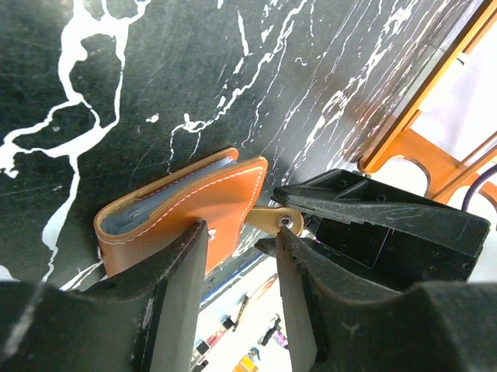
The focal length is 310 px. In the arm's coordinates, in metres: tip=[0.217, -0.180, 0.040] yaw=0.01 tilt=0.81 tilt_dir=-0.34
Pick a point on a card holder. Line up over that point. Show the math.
Card holder: pixel (216, 190)
Going straight down, the gripper lands at: (225, 212)
Gap right in the picture ≈ -0.001 m
Gap up in the picture ≈ 0.023 m
Picture right, in the arm's axes = (cos(yaw), sin(yaw)) = (cos(0.01), sin(0.01)) = (1.000, 0.010)
Picture up, in the arm's axes = (-sin(yaw), cos(yaw)) = (-0.010, 1.000)
Move = gap right · picture right + gap up · picture up = -0.001 · (1.000, 0.010) + 0.023 · (-0.010, 1.000) = (-0.001, 0.023) m
Target = tip + move = (0.217, -0.180) + (-0.001, 0.023) = (0.216, -0.157) m
Distance to move = √((-0.001)² + 0.023²) = 0.023 m
Lined up before the move (within 0.02 m)? 0.023 ≥ 0.02, so no
